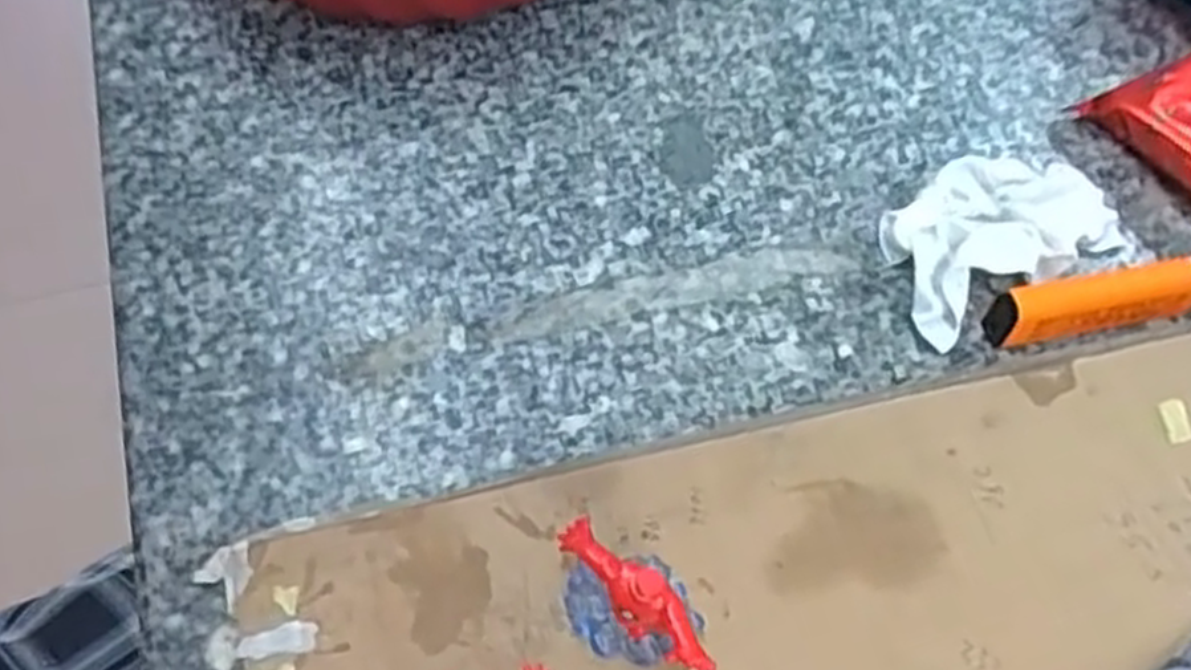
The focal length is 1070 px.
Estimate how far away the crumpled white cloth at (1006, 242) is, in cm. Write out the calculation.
Opposite edges: (911, 321), (1118, 214)
Actual size ≈ 8.2 cm
Size in the image = sqrt((1118 - 911)^2 + (321 - 214)^2) = 233 px
Depth = focal length * actual size / size in the image = 1070 * 8.2 / 233 = 37.7 cm
